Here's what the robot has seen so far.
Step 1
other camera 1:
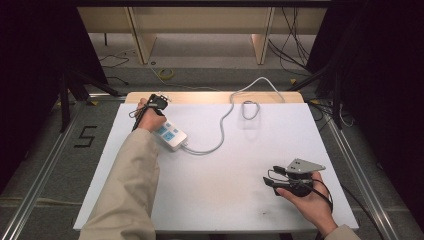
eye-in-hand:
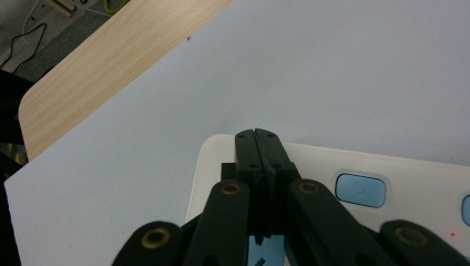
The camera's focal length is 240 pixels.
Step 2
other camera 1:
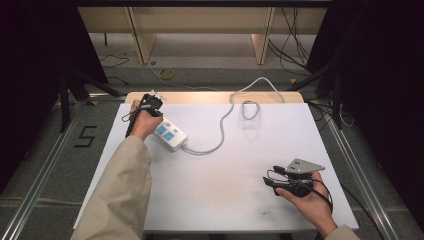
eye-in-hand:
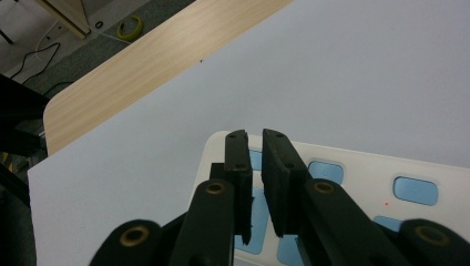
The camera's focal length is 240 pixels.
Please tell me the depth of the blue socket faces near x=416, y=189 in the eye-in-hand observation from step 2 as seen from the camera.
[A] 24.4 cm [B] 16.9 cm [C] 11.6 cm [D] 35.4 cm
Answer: C
